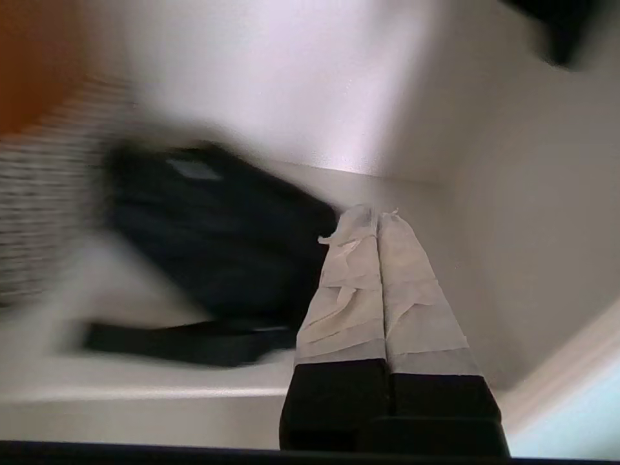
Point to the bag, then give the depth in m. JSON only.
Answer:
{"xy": [208, 238], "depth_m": 0.586}

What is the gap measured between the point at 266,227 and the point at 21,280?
11.93 inches

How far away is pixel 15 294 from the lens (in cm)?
49.4

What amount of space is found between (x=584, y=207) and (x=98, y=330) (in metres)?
0.69

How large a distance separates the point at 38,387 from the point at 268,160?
49.8 cm

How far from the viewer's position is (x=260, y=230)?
2.025 feet

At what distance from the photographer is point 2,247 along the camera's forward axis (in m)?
0.45

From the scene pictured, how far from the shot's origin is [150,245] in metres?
0.59

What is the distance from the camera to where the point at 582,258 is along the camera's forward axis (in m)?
0.59

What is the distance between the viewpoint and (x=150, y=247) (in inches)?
23.22

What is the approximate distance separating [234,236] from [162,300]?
5.04 inches

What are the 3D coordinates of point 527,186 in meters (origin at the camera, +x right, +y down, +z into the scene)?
(0.375, -0.080, 0.702)

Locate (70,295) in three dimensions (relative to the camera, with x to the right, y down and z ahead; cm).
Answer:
(-30.0, 7.9, 54.1)

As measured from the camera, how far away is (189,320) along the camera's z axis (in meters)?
0.56

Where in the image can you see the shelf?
(131,391)

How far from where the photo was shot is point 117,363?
495 mm
